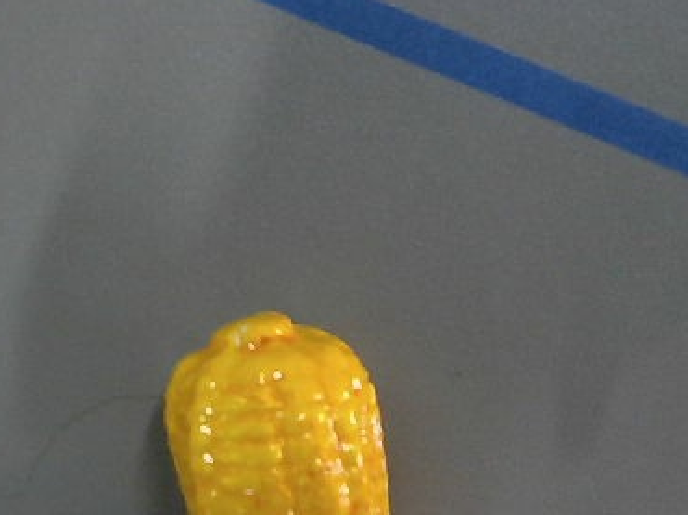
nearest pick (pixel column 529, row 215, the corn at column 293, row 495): The corn at column 293, row 495.
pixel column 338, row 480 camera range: 0.156 m.
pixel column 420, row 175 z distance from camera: 0.195 m.
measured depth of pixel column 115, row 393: 0.194 m.
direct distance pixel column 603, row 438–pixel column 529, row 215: 0.053 m.
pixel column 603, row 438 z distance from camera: 0.203 m.
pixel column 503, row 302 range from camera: 0.198 m.
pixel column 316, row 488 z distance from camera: 0.155 m.
